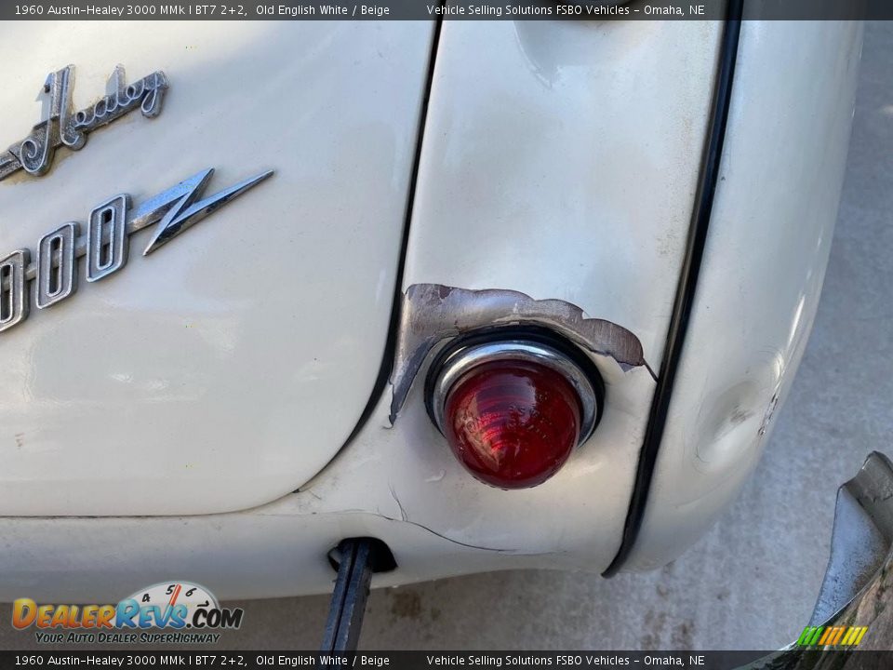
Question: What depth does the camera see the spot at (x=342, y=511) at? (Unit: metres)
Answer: 0.565 m

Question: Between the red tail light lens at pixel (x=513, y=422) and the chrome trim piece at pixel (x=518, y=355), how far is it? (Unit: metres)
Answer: 0.030 m

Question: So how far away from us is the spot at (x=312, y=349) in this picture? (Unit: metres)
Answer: 0.528 m

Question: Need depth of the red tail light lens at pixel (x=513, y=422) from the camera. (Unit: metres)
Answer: 0.500 m

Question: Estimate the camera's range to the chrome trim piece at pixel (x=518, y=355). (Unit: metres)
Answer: 0.506 m

